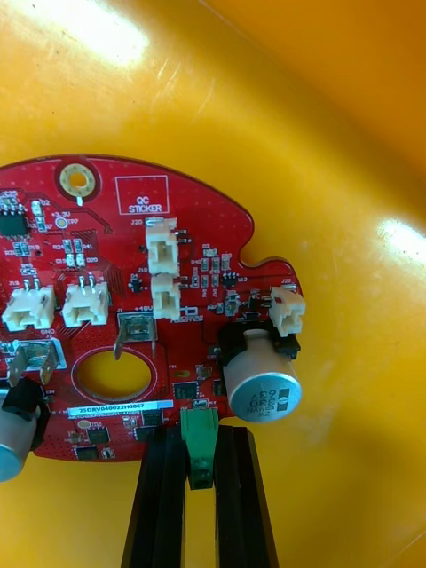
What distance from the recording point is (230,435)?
0.314 ft

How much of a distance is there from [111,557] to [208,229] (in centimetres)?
13.5

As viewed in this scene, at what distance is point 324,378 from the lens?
0.103 meters

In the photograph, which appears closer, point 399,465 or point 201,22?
point 201,22

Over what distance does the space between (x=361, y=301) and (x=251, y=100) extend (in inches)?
2.29

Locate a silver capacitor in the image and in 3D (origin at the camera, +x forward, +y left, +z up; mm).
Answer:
(261, 391), at (81, -13, -27)

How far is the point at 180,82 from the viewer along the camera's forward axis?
7.1 centimetres

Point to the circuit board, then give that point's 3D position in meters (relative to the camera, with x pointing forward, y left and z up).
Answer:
(133, 256), at (0.079, 0.016, 0.004)

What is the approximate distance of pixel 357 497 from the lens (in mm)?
124

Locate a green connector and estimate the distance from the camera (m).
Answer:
[200, 434], 0.094 m

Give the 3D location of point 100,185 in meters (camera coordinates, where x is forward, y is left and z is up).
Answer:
(0.072, 0.021, 0.019)

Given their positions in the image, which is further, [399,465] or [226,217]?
[399,465]

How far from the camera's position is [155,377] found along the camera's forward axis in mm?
97

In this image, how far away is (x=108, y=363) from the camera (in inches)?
3.74

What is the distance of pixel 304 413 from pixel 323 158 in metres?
0.075

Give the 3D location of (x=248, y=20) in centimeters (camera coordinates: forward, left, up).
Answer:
(6.7, -0.8, 4.9)

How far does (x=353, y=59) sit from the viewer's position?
0.227 ft

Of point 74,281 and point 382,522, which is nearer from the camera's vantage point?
point 74,281

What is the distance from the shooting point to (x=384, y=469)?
119mm

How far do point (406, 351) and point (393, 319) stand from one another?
0.013 metres
